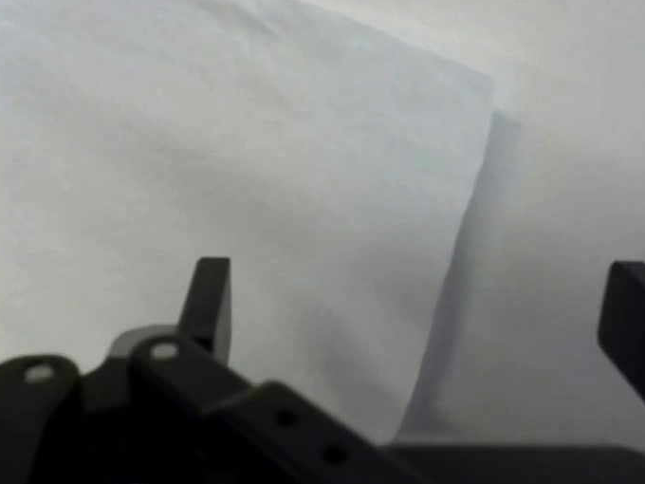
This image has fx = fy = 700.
point (429, 246) camera distance	19.0 cm
sensor-to-point (499, 468) distance	9.4 cm
real distance point (278, 10) to point (487, 63)	5.9 cm
